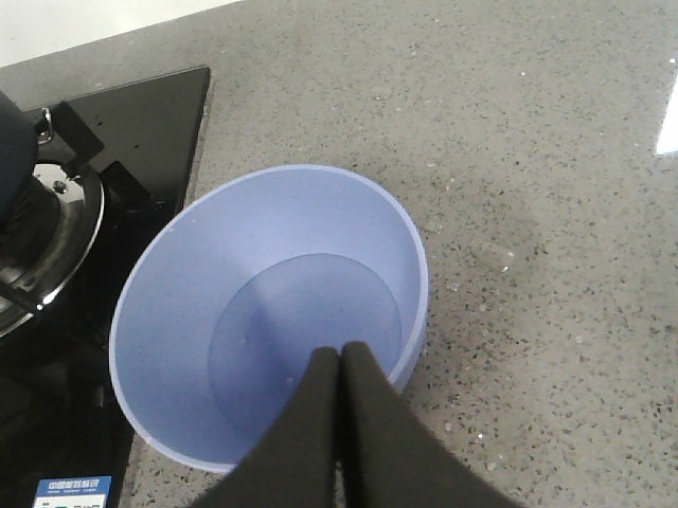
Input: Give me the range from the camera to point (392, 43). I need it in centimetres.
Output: 42.3 cm.
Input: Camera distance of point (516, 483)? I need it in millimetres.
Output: 228 mm.
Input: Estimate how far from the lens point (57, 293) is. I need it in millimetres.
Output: 351 mm.
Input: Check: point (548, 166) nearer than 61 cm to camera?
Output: Yep.
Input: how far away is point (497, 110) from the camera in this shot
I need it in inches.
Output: 13.8 in.
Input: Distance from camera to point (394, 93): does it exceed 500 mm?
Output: Nope.
